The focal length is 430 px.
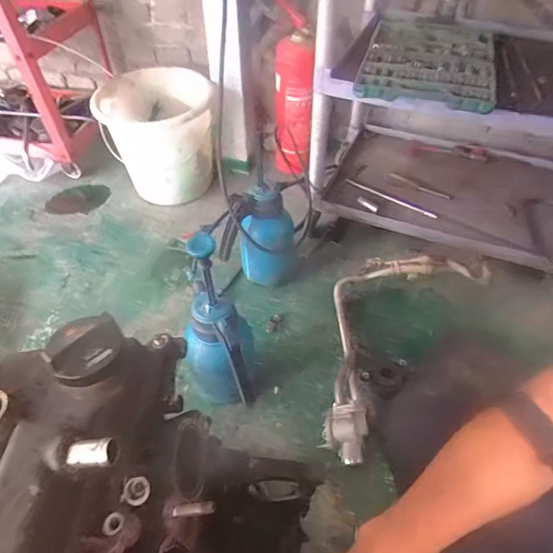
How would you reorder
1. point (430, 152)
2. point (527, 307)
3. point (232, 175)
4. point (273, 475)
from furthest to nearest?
1. point (232, 175)
2. point (430, 152)
3. point (527, 307)
4. point (273, 475)

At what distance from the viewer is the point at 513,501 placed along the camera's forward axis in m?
0.362

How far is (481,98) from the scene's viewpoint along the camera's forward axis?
0.827 m

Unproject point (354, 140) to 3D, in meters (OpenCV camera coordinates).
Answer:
(0.249, -0.435, 1.390)

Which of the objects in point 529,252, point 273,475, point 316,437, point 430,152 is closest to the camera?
point 273,475

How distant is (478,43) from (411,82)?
0.850 feet

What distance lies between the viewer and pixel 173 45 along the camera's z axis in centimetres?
137.3

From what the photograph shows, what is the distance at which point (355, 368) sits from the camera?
3.043ft

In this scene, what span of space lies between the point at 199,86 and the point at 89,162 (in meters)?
0.413

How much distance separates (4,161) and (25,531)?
1.483 meters

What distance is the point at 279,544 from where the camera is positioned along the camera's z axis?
0.543 meters

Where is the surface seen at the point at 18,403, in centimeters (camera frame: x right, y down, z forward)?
(-18.6, 9.1, 31.2)

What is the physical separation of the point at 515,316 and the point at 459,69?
0.683 meters

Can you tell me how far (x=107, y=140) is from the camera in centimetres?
120.8

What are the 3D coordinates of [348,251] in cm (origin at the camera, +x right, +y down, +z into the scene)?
(20.3, -7.0, 121.5)

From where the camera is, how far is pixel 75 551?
0.248 meters

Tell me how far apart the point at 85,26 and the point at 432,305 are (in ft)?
4.277

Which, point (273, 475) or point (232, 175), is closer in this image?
point (273, 475)

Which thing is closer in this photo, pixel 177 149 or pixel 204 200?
pixel 177 149

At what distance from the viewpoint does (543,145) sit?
4.046ft

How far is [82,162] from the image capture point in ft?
4.402

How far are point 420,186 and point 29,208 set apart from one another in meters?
1.175

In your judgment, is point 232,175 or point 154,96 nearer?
point 154,96
